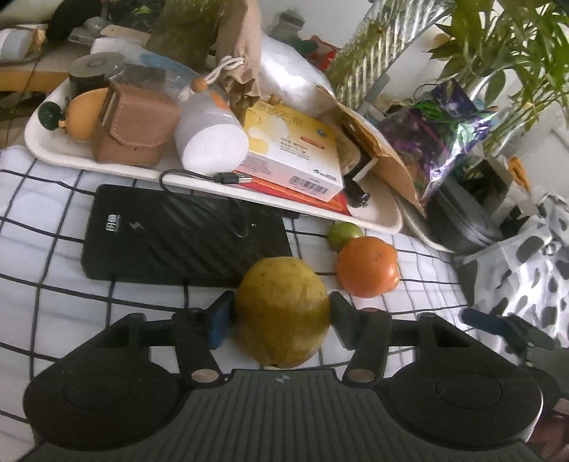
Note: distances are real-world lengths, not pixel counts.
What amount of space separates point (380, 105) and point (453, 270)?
63.4 centimetres

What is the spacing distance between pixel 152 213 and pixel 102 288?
0.192 ft

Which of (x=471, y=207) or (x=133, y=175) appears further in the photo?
(x=471, y=207)

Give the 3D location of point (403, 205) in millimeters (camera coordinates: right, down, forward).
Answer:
(176, -44, 354)

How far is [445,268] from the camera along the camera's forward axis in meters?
0.353

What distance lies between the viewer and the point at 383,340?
0.252ft

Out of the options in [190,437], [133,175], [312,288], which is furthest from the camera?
[133,175]

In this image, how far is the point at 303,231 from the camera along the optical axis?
0.238 meters

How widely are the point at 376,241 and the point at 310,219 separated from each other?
2.79 inches

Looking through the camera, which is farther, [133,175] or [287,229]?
[287,229]

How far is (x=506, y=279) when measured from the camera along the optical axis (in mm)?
310

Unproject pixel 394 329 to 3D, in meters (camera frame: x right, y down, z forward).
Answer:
(0.042, 0.035, 0.089)

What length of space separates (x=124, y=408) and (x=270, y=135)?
234 millimetres

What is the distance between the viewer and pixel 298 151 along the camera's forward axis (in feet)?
0.797

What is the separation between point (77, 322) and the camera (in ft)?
0.349

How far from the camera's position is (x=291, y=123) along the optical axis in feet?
0.855

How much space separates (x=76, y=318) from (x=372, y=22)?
416 mm

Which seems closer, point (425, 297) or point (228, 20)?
point (228, 20)

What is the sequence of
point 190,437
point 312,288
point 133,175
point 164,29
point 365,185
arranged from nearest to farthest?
point 190,437 → point 312,288 → point 133,175 → point 164,29 → point 365,185

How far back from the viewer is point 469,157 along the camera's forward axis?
442 millimetres

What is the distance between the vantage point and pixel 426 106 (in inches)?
12.71

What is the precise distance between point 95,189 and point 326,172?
0.204 metres

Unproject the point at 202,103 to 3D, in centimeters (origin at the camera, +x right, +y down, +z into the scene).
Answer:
(-5.9, -9.8, 17.1)
